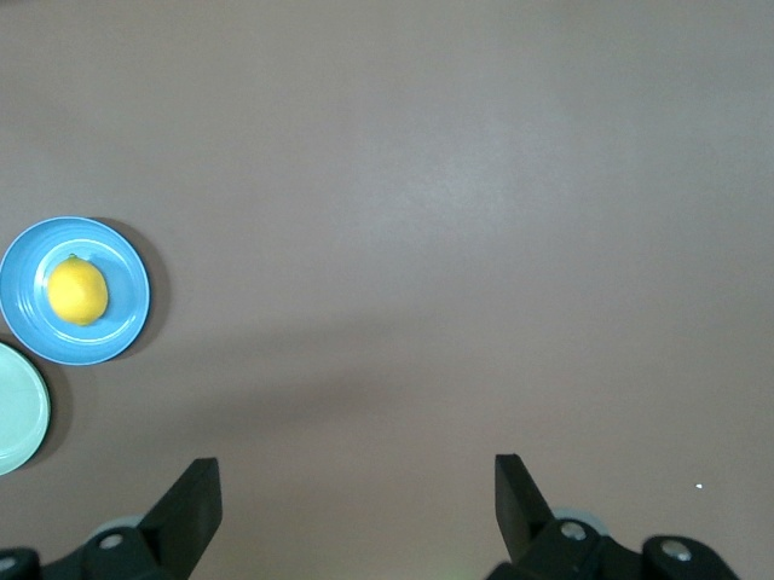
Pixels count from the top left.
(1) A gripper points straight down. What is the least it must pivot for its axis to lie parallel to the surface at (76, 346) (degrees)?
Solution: 71
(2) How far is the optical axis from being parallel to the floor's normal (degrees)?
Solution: 6
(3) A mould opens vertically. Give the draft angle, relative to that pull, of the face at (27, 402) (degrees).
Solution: 85
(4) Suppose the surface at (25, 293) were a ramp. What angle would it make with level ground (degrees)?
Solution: 19
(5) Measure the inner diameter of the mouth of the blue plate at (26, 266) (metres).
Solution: 0.179
